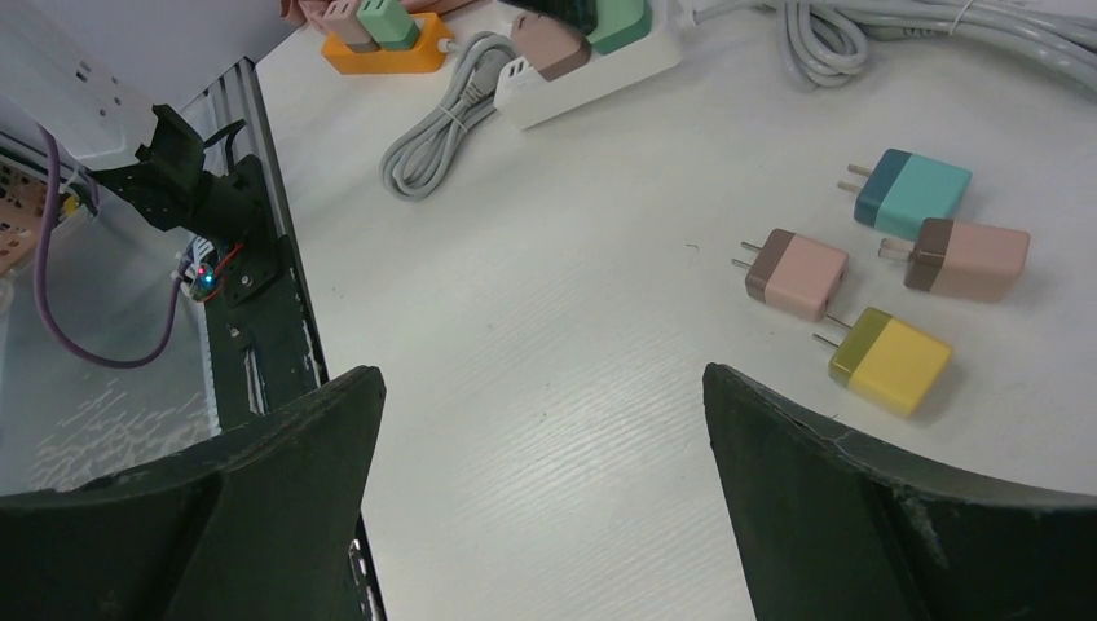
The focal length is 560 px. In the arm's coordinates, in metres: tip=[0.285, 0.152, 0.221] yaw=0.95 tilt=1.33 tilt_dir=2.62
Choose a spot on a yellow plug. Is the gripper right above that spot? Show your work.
Yellow plug: at (889, 361)
Spot straight below the gripper: (685, 477)
Error right in the picture ≈ 0.113 m
Error up in the picture ≈ 0.046 m
Picture right, in the arm's axes = (cos(yaw), sin(yaw)) = (cos(0.95), sin(0.95)) = (0.582, 0.813)
Picture up, in the arm's axes = (-sin(yaw), cos(yaw)) = (-0.813, 0.582)
Move = error right × picture right + error up × picture up = 0.113 × (0.582, 0.813) + 0.046 × (-0.813, 0.582) = (0.028, 0.119) m
New position = tip + move = (0.285, 0.152) + (0.028, 0.119) = (0.313, 0.271) m
Distance to move = √(0.028² + 0.119²) = 0.122 m
Lined up (within 0.02 m)? 0.122 ≥ 0.02, so no
